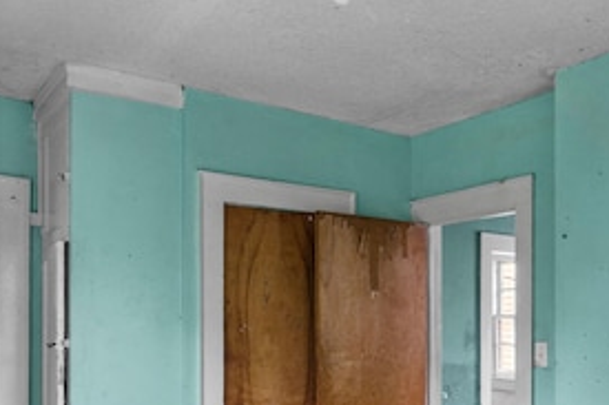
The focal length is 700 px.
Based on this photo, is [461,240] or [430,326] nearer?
[430,326]

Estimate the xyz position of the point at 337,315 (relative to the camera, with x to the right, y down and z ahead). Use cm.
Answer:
(17, 55, 341)

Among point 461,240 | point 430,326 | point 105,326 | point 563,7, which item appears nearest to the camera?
point 563,7

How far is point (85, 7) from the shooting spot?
261 cm

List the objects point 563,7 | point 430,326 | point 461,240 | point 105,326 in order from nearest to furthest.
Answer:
point 563,7, point 105,326, point 430,326, point 461,240

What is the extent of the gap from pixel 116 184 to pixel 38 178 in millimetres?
551

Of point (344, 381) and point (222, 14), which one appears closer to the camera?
point (222, 14)

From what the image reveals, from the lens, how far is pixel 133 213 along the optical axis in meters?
3.20

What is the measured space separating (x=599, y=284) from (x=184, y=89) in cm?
200

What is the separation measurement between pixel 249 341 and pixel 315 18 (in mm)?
1534

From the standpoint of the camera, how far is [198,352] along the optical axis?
3.25m

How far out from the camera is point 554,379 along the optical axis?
111 inches

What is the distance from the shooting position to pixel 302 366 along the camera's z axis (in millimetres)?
3442

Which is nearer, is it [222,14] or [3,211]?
[222,14]

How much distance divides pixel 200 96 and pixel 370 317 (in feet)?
4.27

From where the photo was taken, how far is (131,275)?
3154 millimetres

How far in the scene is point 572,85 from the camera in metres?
2.81

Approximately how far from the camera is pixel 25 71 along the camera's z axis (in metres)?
3.25

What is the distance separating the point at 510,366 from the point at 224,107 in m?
4.35

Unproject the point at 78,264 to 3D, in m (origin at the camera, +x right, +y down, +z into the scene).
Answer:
(-0.88, 0.27, 3.06)

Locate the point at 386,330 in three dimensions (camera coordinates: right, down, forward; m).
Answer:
(0.42, 0.66, 3.56)

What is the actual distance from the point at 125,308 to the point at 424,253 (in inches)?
60.5

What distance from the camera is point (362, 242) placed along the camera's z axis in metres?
3.53
